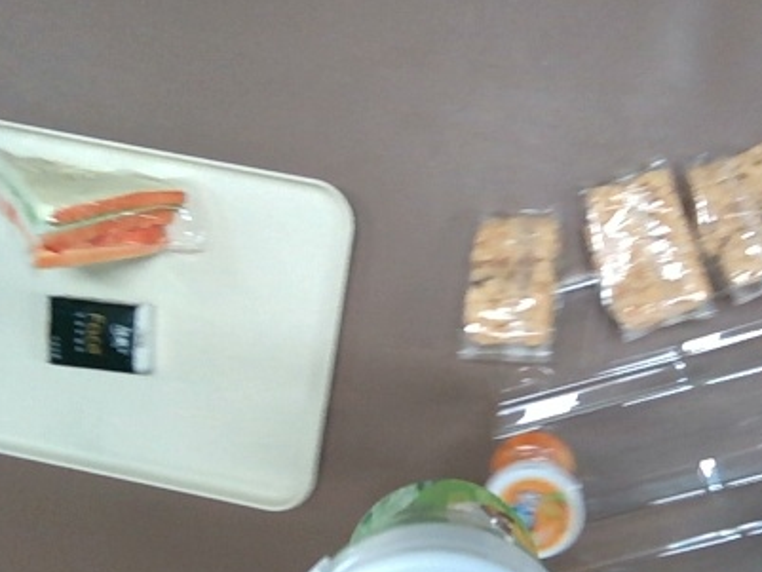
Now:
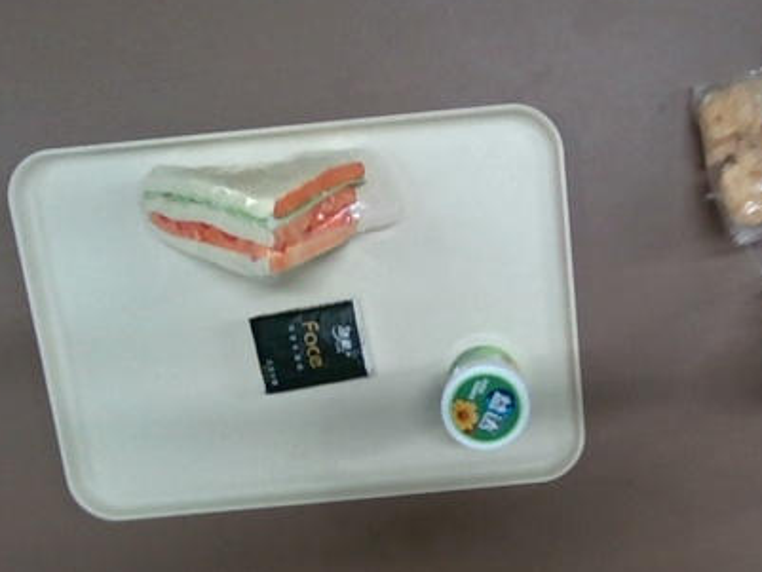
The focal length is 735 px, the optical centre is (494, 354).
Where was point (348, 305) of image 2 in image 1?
[134, 309]
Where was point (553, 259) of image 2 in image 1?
[326, 321]
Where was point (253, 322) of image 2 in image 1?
[54, 300]
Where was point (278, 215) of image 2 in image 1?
[59, 221]
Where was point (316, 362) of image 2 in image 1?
[94, 348]
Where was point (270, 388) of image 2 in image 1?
[52, 359]
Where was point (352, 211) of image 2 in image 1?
[161, 232]
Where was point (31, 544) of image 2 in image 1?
out of view
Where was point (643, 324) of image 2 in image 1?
[391, 400]
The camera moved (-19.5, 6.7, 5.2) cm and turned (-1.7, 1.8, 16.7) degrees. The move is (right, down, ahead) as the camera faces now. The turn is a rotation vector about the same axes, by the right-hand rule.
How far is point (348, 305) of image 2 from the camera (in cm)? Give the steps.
In image 1: (134, 309)
Lens distortion: small
Corrected for the turn = (134, 309) rotated by (1.7, -1.8, -16.7) degrees = (104, 397)
Disparity in x = 104 - 348 = -244 px
Pixels from centre = 104 - 494 = -390 px
Depth = (focal length * move right - pixels from centre * move ahead) / disparity = (735 * (-19.5) - (-390) * 5.2) / (-244) = (-14332.5 - (-2028)) / (-244) = -12304.5 / (-244) = 50.4 cm
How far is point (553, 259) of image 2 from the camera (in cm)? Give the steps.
In image 1: (326, 321)
Lens distortion: small
Corrected for the turn = (326, 321) rotated by (1.7, -1.8, -16.7) degrees = (296, 353)
Disparity in x = 296 - 553 = -257 px
Pixels from centre = 296 - 494 = -198 px
Depth = (focal length * move right - pixels from centre * move ahead) / disparity = (735 * (-19.5) - (-198) * 5.2) / (-257) = (-14332.5 - (-1029.6)) / (-257) = -13302.9 / (-257) = 51.8 cm
